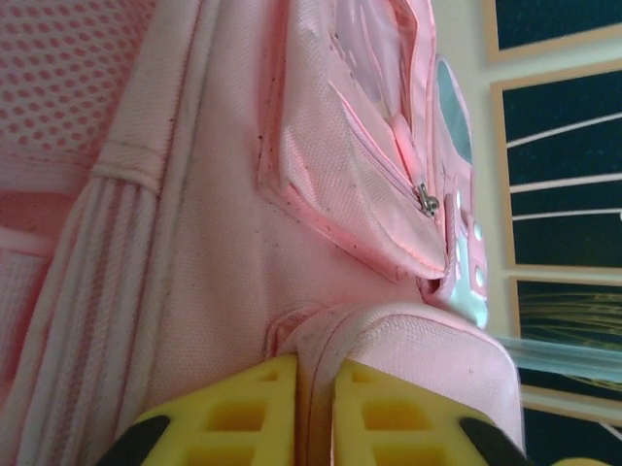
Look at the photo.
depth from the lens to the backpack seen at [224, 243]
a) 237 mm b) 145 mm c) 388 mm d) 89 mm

d)

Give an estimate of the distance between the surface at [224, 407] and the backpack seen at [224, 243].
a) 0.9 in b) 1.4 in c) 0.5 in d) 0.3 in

b)

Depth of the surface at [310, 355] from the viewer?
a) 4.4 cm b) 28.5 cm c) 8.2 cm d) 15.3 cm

c)

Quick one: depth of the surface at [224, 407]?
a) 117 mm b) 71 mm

b)

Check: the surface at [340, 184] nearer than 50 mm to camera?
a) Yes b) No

b)

